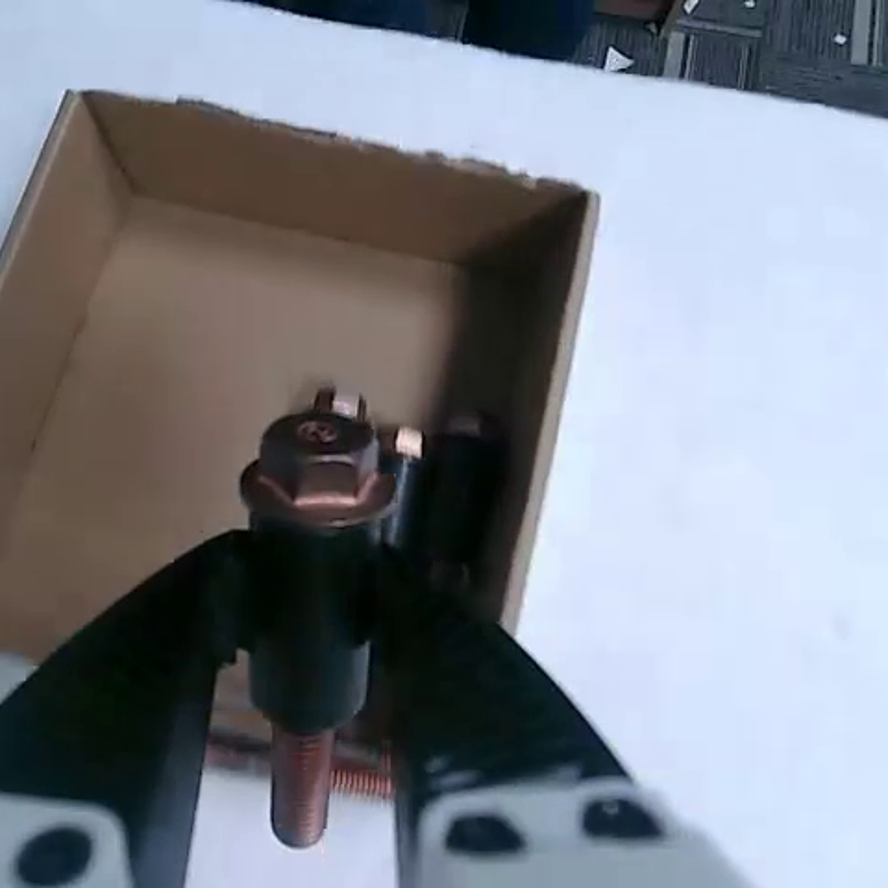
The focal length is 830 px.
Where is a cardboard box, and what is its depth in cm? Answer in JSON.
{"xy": [204, 263], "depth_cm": 28.8}
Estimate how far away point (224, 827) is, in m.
0.232
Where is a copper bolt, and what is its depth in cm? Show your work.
Position in the image: (304, 759)
Edge pixels: (273, 786), (328, 790)
Span in the image = √((328 − 273)² + (790 − 786)²) = 55 px
Actual span ≈ 1.0 cm
Distance from the camera = focal length × actual span / span in the image = 830 × 1.0 / 55 = 15.1 cm
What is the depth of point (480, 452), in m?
0.247
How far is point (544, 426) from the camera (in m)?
0.214
